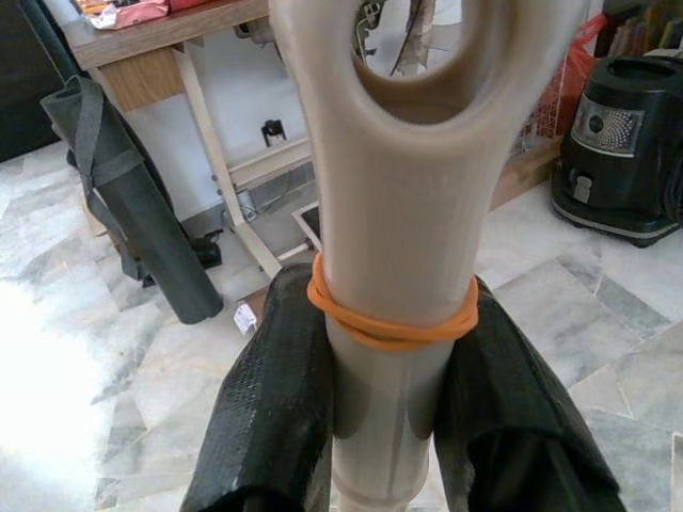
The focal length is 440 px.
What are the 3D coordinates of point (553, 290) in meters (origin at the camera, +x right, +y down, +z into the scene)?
(0.500, 0.089, 1.050)

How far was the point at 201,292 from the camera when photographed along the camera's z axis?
1125 millimetres

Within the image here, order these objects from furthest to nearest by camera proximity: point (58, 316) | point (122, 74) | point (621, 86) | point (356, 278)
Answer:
point (58, 316) → point (621, 86) → point (122, 74) → point (356, 278)

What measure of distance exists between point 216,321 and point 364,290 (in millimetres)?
1161

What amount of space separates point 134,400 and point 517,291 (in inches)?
37.04

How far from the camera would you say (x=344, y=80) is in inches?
2.38

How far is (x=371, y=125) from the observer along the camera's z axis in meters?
0.061

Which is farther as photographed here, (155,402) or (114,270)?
(114,270)

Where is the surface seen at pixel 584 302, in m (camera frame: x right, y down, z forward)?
(0.552, 0.113, 1.009)

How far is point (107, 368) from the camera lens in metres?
1.093

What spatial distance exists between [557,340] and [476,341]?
0.993 m

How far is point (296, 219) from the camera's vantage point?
4.191ft

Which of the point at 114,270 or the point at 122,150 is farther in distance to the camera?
the point at 114,270

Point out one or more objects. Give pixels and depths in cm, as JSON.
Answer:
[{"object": "handle", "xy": [396, 192], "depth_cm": 6.7}]

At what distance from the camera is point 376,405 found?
7.0 centimetres

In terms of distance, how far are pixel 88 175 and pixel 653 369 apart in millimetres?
1214

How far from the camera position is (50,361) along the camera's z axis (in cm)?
114.6

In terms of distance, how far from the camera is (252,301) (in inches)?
41.56
